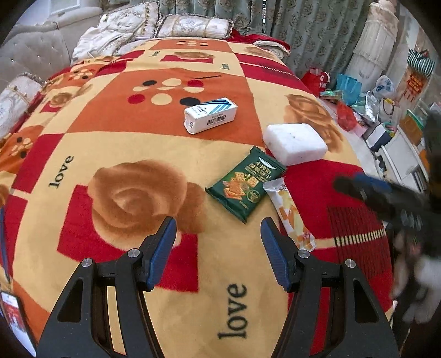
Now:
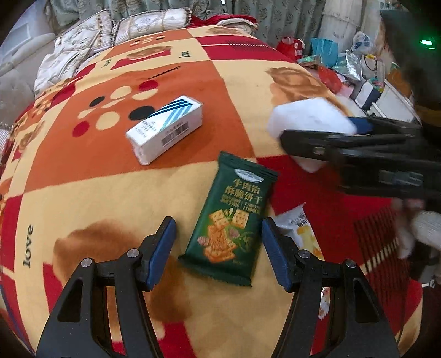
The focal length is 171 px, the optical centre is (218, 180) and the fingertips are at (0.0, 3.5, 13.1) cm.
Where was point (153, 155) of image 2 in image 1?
[198, 129]
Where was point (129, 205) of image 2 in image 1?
[175, 154]
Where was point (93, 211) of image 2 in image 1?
[143, 153]
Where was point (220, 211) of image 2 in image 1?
[242, 173]
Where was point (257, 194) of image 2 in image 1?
[268, 173]
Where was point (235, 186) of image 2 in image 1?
[256, 165]
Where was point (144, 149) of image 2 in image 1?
[196, 122]
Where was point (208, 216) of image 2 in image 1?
[234, 173]
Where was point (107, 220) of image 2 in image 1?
[155, 159]
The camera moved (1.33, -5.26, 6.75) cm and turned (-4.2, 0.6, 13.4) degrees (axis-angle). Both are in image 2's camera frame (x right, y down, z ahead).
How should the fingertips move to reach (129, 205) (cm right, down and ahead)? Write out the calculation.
Same point in image 1: (175, 154)
Lens distortion: large, but it mostly cancels out here
With the camera's turn undone = (175, 154) rotated by (4.2, -0.6, -13.4) degrees = (166, 152)
Shift in y = 152 - 205 = -53 px
Pixels from centre = 152 - 180 = -28 px
Depth = (focal length × move down - pixels from centre × move ahead) / shift = (171 × (-5.26) - (-28) × 6.75) / (-53) = (-899.46 - (-189)) / (-53) = -710.46 / (-53) = 13.4 cm
Right of the camera ≈ -7.8 cm
Down from the camera ≈ 2.2 cm
From the fingertips = (right, down, depth) - fingertips = (-7.8, 2.2, 13.4) - (0.0, 3.5, 13.1) = (-7.8, -1.3, 0.3) cm
Would closing now pinch that exact spot? no
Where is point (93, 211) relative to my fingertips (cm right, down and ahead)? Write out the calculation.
Same point in image 1: (143, 153)
Lens distortion: too large to triangulate
Estimated depth ≈ 12.1 cm
Right of the camera ≈ -11.1 cm
Down from the camera ≈ 2.8 cm
From the fingertips = (right, down, depth) - fingertips = (-11.1, 2.8, 12.1) - (0.0, 3.5, 13.1) = (-11.1, -0.7, -1.0) cm
Would closing now pinch that exact spot? no
